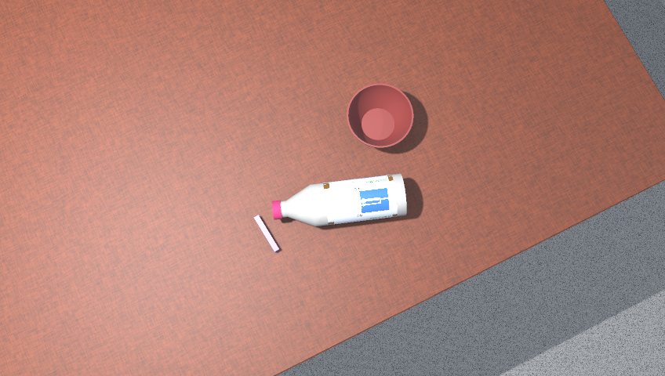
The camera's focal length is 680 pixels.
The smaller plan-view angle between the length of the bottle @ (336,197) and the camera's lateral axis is 7 deg.
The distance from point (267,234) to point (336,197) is 5.3 in.
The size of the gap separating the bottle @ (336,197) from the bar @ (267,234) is 0.9 in.
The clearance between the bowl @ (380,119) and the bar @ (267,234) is 7.9 in.
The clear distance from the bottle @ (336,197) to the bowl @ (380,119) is 1.7 in.
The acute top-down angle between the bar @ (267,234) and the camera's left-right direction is 58 deg.
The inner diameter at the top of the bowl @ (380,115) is 4.0 in.
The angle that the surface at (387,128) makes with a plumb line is 90 deg.
